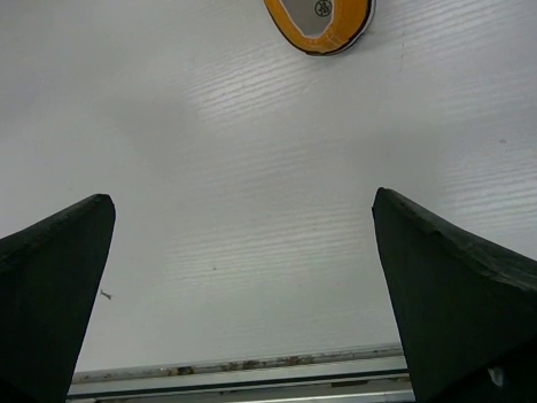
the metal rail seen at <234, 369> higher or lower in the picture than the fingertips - lower
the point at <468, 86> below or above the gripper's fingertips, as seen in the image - above
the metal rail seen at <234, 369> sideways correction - left 0.014 m
